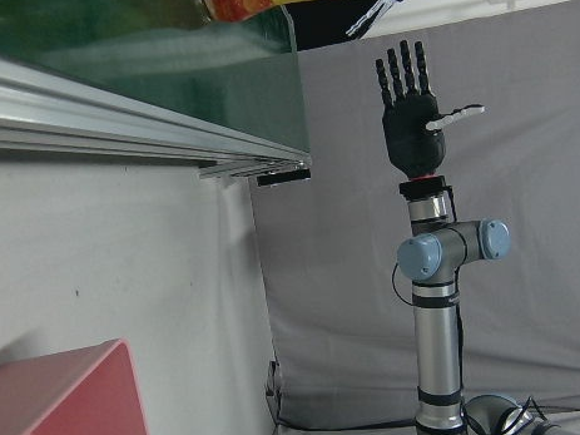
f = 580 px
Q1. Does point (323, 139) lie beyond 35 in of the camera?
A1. Yes.

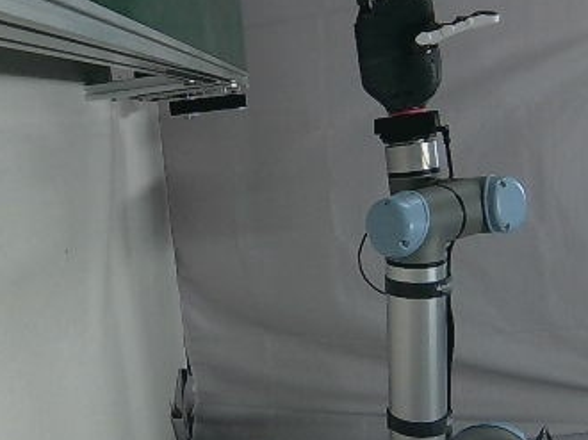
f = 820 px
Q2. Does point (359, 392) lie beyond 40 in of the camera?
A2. Yes.

